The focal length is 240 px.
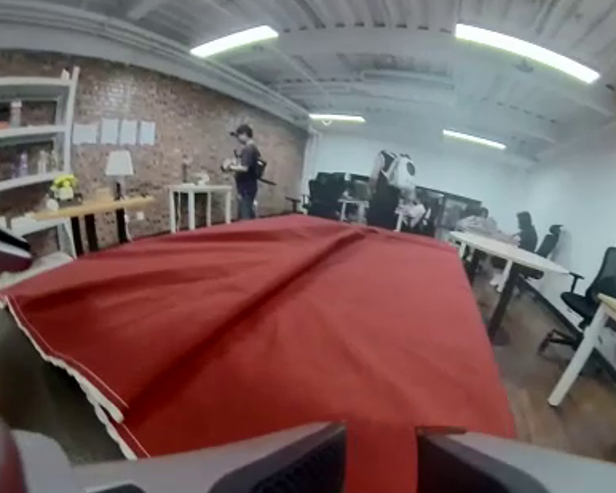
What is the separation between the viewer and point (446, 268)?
1.990ft

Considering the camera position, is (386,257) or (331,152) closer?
(386,257)

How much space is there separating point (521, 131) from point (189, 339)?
5005 millimetres

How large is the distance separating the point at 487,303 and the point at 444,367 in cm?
284.8

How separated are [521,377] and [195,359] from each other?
196.9cm

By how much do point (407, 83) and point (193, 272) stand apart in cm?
406.0

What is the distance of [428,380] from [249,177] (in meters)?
3.927

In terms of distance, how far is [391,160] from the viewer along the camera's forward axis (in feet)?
8.936

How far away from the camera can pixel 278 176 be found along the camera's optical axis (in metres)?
6.517

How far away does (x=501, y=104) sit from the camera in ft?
10.066

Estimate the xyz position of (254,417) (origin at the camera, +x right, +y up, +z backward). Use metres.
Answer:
(-0.052, -0.135, -0.172)

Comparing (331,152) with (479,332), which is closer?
(479,332)

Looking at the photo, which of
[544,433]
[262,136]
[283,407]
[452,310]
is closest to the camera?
[283,407]

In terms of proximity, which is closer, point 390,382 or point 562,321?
point 390,382

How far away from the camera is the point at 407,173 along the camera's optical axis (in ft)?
8.914

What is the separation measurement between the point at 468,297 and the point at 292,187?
275.96 inches

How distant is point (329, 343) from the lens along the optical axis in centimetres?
27.0

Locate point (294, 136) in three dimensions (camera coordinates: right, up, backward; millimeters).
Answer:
(-448, 2975, -6736)

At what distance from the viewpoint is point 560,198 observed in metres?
2.335

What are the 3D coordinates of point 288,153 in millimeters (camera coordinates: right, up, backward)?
(-579, 2447, -6667)

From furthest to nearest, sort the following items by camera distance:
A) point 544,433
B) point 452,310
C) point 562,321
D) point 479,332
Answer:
point 562,321 > point 544,433 > point 452,310 > point 479,332

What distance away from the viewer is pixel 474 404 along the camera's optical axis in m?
0.164

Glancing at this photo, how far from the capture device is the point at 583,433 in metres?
0.523
